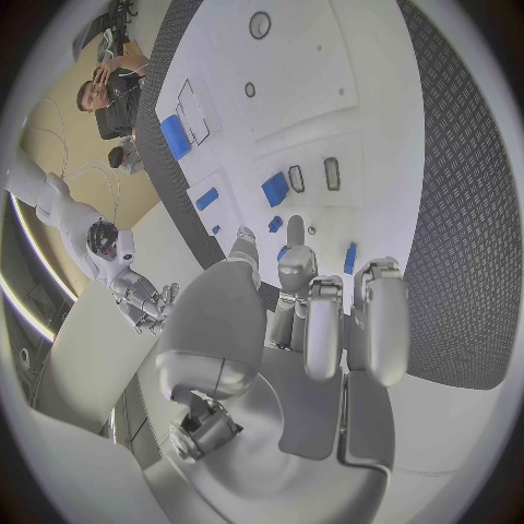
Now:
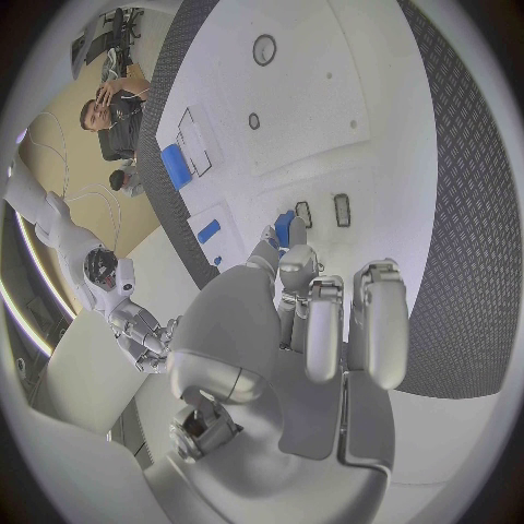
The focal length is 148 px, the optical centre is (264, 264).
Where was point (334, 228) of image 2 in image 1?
[325, 191]
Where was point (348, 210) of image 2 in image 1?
[338, 173]
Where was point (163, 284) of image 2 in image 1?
[162, 259]
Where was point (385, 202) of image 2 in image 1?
[374, 167]
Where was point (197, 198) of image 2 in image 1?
[195, 167]
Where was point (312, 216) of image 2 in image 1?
[304, 180]
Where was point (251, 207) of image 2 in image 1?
[247, 173]
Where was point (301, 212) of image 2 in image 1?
[294, 176]
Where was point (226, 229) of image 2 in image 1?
[224, 197]
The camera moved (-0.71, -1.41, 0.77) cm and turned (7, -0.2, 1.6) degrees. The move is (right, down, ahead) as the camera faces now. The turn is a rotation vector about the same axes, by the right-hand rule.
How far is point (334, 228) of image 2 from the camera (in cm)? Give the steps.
Same point in image 1: (325, 191)
Lens distortion: too large to triangulate
Estimated depth ≈ 12.1 cm
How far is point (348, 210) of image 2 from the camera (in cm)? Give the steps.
Same point in image 1: (338, 173)
Lens distortion: too large to triangulate
Estimated depth ≈ 10.4 cm
